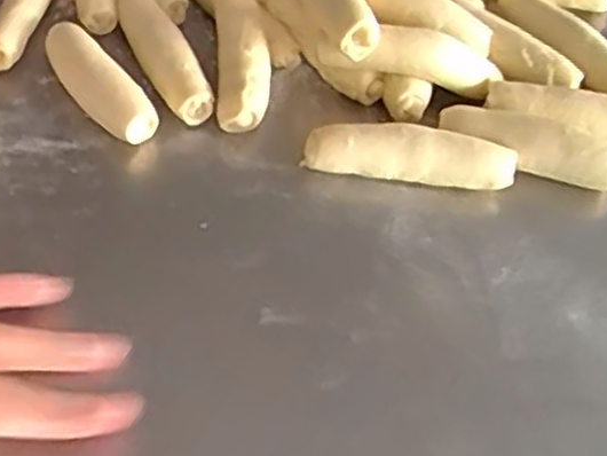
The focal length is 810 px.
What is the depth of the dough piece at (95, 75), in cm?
46.7
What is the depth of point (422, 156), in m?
0.430
